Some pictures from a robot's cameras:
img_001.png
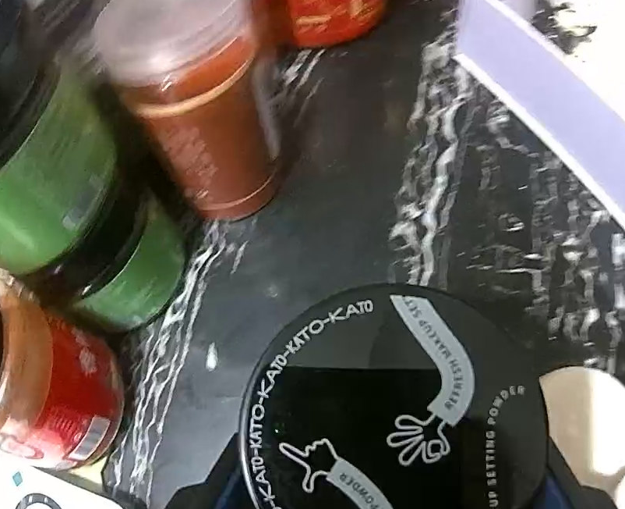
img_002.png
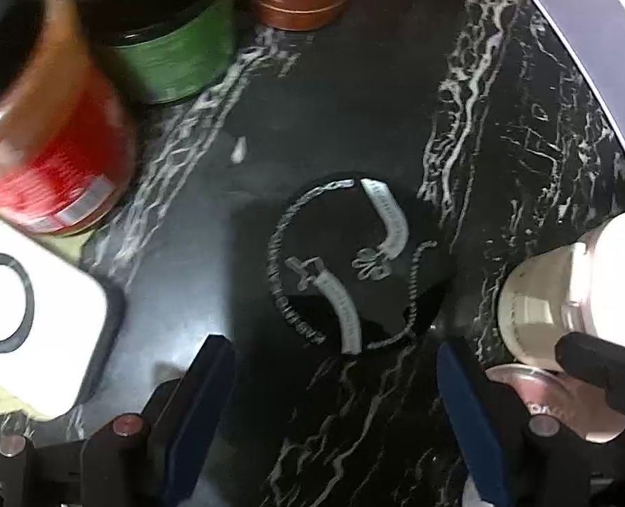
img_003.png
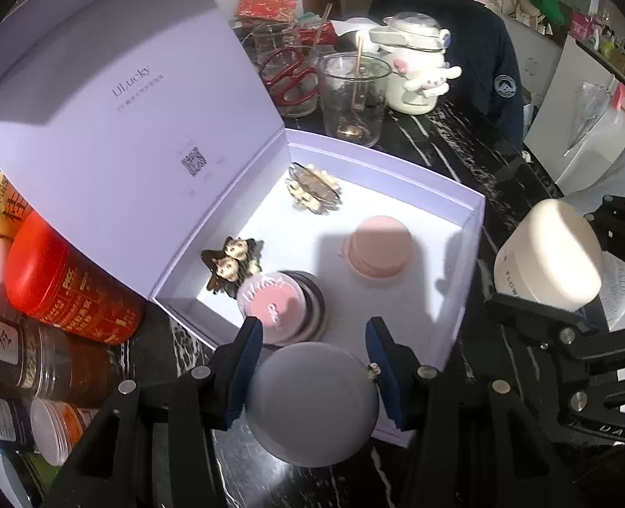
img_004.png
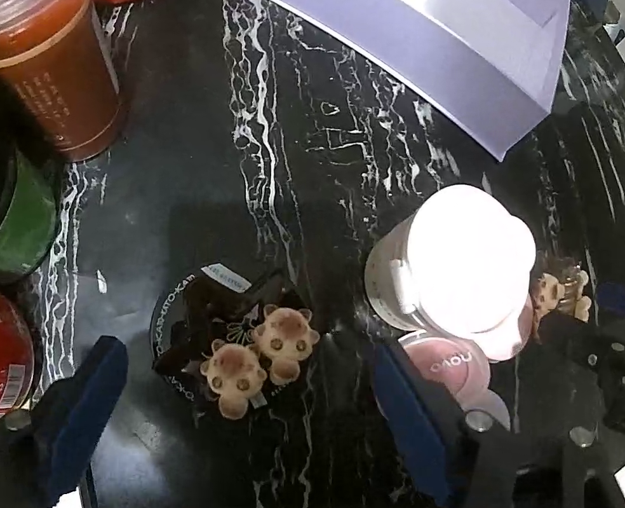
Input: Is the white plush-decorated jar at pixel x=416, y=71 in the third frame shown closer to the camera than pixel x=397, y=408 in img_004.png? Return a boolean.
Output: false
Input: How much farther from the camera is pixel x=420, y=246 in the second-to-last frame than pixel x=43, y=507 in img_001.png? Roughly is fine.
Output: 3 inches
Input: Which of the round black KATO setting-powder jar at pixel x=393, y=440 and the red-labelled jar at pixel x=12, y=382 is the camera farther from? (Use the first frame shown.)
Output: the red-labelled jar
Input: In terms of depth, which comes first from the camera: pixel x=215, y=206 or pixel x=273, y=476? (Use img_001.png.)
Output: pixel x=273, y=476
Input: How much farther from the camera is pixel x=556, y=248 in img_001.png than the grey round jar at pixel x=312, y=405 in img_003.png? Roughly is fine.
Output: 6 inches
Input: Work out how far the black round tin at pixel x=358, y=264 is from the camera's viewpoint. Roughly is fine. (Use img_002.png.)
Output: about 6 inches
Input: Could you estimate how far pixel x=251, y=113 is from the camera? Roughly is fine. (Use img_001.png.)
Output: about 8 inches
